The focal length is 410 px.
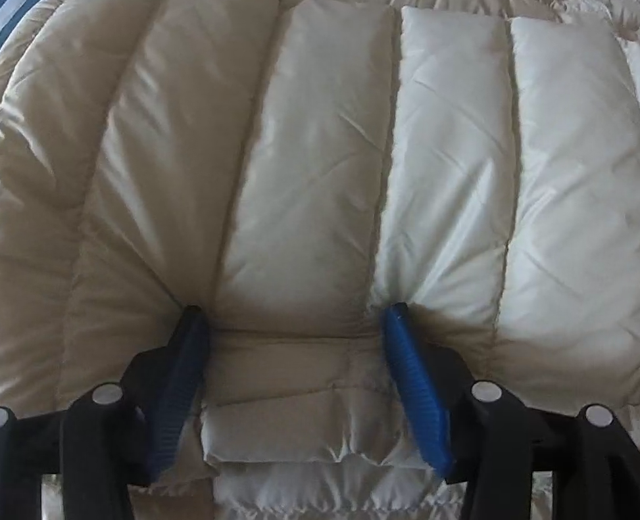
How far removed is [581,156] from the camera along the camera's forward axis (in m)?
0.098

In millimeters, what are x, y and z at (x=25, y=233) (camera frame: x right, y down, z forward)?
(-84, -5, 93)

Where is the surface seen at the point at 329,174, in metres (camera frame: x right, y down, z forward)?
(0.003, -0.023, 0.109)

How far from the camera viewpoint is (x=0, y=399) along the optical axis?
86mm

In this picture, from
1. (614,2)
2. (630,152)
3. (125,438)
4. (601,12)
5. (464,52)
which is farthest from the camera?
(614,2)

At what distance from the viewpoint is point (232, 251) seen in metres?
0.110

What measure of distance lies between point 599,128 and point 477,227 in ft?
0.172

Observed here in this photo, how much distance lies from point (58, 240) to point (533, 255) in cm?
13.3

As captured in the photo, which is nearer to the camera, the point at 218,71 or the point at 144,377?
the point at 144,377

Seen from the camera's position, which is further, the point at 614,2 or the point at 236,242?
the point at 614,2

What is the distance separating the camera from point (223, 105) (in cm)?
11.0

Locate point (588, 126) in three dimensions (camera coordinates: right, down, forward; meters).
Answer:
(0.082, -0.038, 0.099)

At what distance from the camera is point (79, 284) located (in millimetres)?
100

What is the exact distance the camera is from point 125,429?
0.069 meters

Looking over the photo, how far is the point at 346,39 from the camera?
11.7 cm

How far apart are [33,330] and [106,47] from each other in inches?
3.62

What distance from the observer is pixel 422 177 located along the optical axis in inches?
4.29

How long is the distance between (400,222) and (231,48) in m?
0.075

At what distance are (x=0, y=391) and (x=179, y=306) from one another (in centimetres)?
6.3

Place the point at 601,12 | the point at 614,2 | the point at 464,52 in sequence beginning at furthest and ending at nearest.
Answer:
the point at 614,2, the point at 601,12, the point at 464,52

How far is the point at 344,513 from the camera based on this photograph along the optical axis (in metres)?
0.095

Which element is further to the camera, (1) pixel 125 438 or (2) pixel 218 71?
(2) pixel 218 71

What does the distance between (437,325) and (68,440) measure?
9.5 cm
